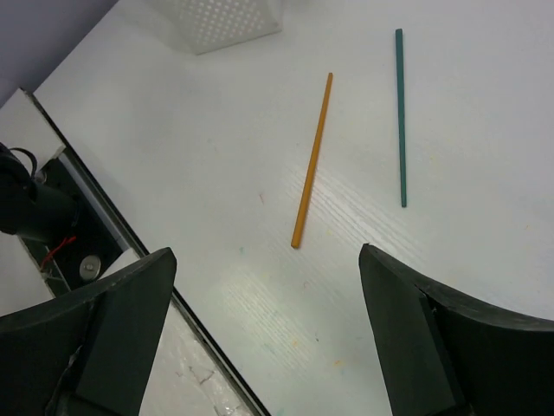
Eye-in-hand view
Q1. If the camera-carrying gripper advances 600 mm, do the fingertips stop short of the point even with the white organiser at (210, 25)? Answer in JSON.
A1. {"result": false}

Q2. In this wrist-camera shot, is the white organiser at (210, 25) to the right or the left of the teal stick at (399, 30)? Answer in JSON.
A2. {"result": "left"}

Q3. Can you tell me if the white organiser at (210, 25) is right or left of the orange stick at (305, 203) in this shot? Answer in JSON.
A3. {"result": "left"}

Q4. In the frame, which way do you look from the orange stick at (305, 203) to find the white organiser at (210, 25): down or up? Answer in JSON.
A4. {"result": "up"}

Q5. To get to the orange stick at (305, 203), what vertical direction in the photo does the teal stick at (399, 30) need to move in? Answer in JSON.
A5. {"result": "down"}

